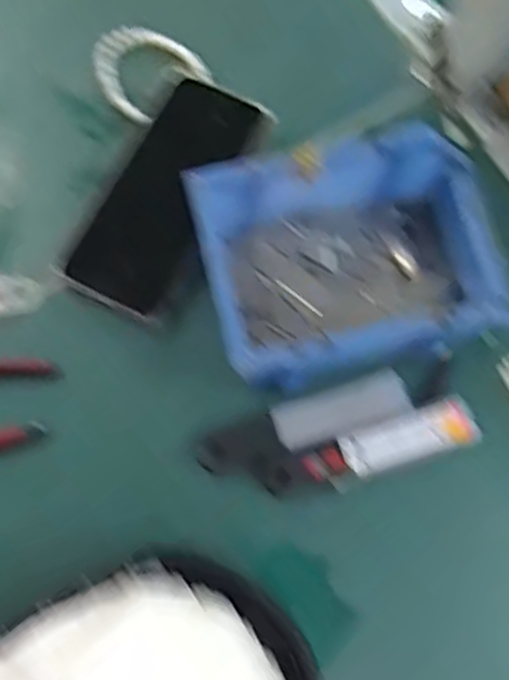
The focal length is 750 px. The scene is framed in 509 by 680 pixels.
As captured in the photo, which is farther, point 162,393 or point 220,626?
point 162,393

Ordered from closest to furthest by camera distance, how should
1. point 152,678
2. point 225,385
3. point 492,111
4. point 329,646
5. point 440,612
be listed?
point 152,678, point 329,646, point 225,385, point 492,111, point 440,612

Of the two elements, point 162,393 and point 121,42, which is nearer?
point 162,393

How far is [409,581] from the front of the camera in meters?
0.612

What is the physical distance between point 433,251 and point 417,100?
0.130m

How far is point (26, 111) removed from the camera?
1.718 ft

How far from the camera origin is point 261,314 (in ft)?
1.481

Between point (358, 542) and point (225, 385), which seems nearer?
point (225, 385)

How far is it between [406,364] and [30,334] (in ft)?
0.775

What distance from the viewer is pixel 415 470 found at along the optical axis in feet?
2.132

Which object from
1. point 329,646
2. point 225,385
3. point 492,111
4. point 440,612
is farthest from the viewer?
point 440,612

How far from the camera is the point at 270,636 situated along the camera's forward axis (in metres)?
0.361

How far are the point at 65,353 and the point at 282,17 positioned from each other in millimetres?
288

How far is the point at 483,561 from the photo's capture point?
1.955 ft

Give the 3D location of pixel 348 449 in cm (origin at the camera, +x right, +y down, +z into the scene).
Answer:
(5.5, 6.4, 43.7)

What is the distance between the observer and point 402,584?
0.613m

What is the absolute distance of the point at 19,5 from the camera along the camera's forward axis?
0.545m

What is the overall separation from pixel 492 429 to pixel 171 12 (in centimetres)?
41.7

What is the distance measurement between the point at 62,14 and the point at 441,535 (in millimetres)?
497

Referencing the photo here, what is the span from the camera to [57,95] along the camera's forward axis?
0.523 m

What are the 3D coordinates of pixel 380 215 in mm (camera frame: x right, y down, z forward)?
(83, -81, 493)

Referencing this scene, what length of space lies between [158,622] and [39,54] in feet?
1.297

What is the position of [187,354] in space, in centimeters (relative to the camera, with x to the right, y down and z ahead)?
(-4.2, 0.9, 46.7)
